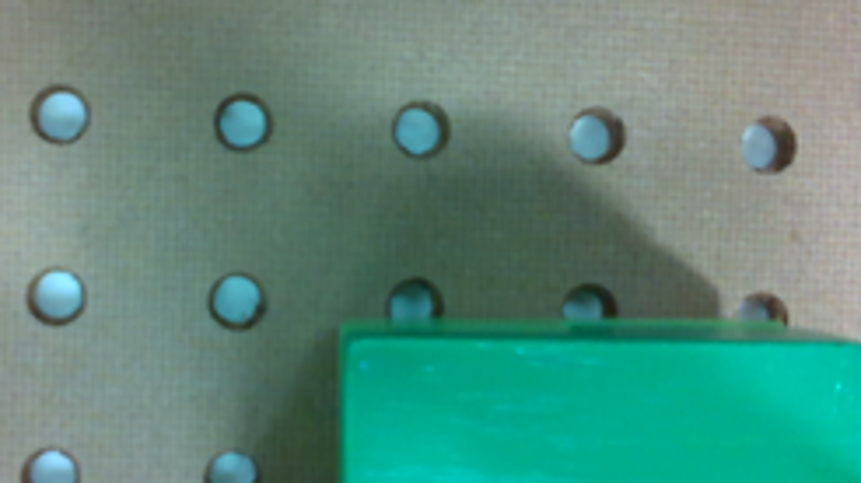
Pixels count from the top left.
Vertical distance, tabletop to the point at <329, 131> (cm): 0
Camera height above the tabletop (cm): 15
